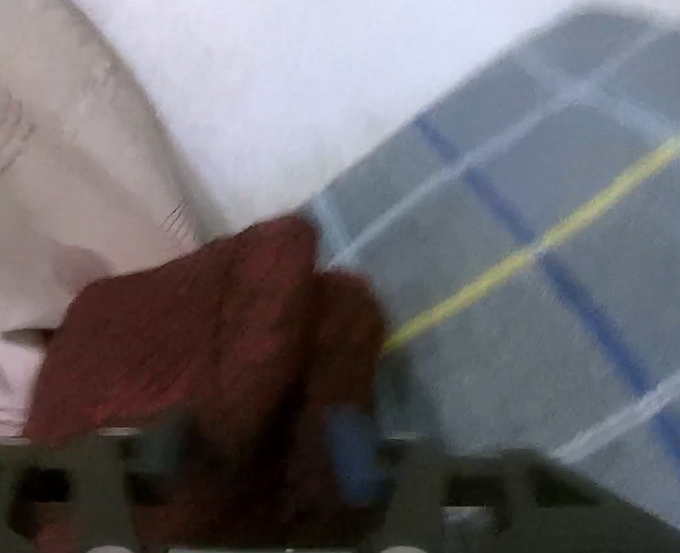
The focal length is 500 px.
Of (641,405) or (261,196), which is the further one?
(261,196)

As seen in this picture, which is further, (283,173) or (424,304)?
(283,173)

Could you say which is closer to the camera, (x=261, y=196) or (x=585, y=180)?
(x=585, y=180)

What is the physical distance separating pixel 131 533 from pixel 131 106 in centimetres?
39.6

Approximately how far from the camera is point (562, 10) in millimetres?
366

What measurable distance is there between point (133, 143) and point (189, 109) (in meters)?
0.057

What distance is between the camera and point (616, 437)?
0.483 ft

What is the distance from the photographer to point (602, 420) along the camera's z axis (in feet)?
0.510

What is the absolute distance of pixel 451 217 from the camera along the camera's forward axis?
299 mm

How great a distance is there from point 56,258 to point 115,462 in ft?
1.474

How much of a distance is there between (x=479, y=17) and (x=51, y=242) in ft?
1.484

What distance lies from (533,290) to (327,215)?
21.0 cm

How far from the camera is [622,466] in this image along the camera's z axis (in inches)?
5.43

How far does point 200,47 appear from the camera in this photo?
37.6 centimetres

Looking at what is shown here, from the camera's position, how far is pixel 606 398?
0.160m

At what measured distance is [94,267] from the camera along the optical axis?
46.8 cm

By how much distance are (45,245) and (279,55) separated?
29.3 centimetres

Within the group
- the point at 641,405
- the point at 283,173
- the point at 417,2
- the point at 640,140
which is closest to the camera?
the point at 641,405

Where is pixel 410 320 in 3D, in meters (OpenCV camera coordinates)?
(0.037, 0.023, 0.261)

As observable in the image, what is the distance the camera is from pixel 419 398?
0.221 meters

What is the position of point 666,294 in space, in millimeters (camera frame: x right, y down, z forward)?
(131, 5, 169)

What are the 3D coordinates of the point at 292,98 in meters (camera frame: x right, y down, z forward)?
(-0.037, -0.152, 0.406)

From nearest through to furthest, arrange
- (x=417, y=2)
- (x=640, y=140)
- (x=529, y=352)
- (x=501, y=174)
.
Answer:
(x=529, y=352), (x=640, y=140), (x=501, y=174), (x=417, y=2)
